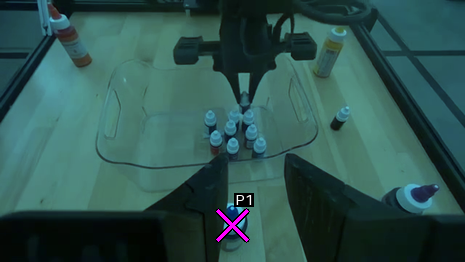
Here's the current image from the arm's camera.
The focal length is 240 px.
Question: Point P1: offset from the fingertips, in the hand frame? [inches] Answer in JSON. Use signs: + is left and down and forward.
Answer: {"left_in": 0.4, "down_in": 4.4, "forward_in": 3.5}

